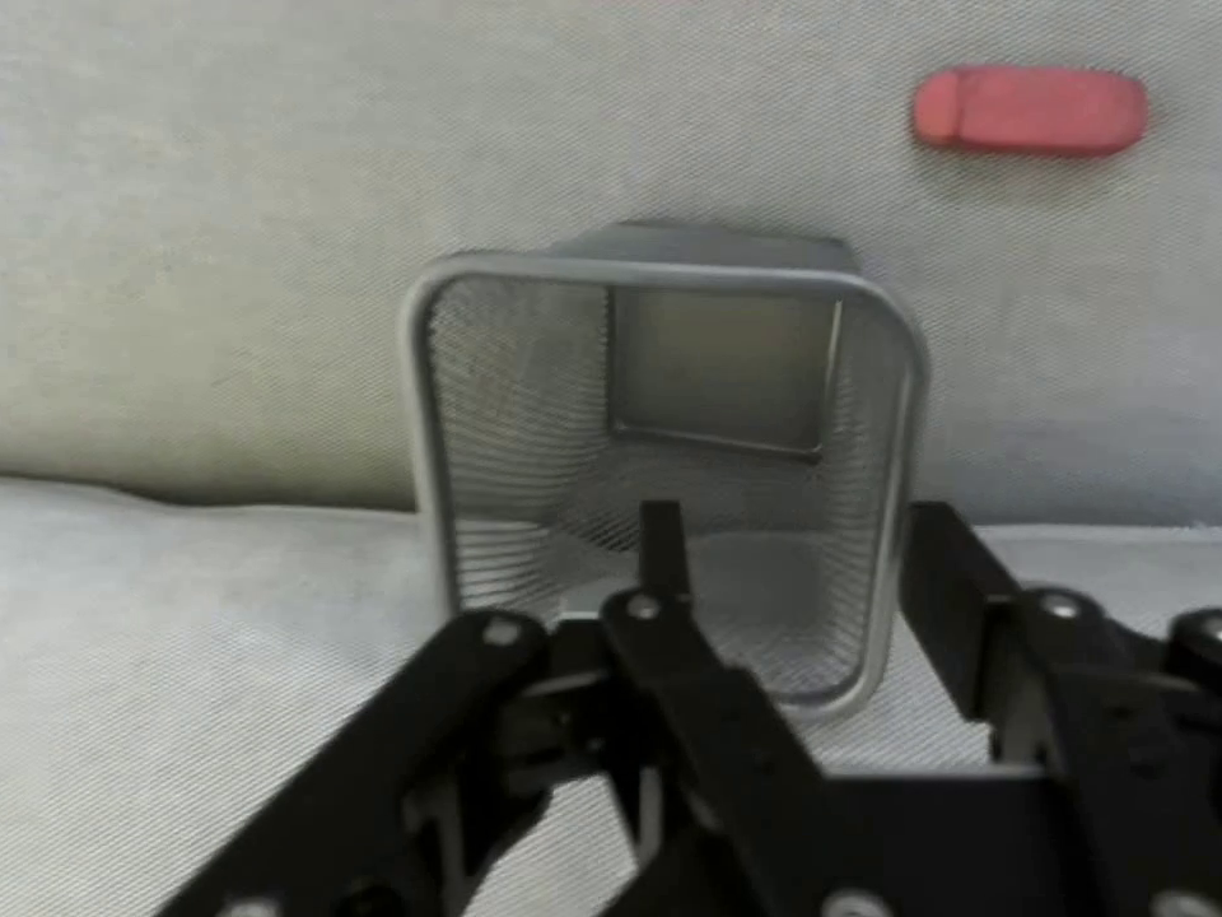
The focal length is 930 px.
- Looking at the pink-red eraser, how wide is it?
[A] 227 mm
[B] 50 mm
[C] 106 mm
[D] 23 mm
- [D] 23 mm
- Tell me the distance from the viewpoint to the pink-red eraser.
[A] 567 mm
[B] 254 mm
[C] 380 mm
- [B] 254 mm
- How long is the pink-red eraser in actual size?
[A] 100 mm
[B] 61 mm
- [B] 61 mm
